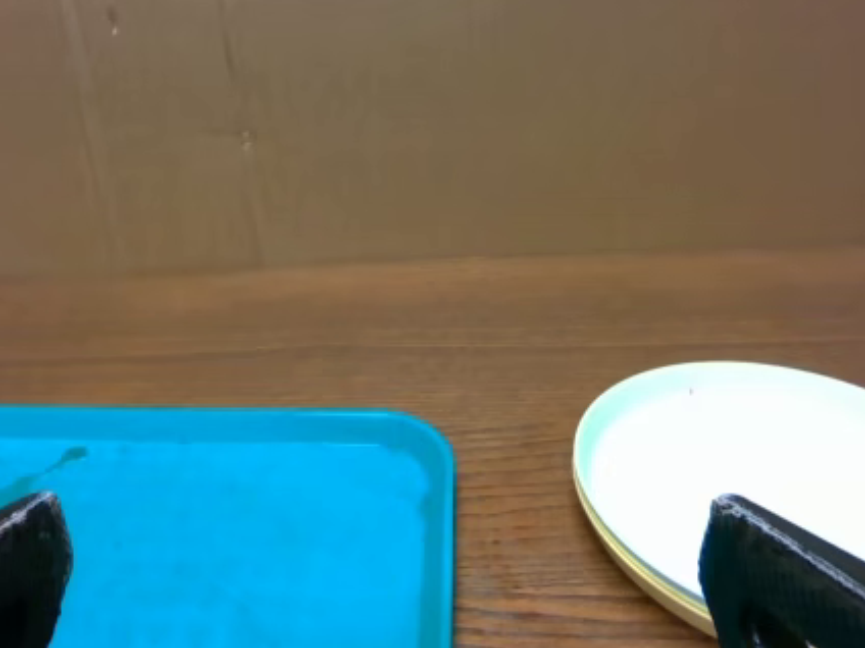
Prompt: Hey, is the plate seen at (766, 433) within 20 centimetres of your fingertips right now? Yes or no?
Response: no

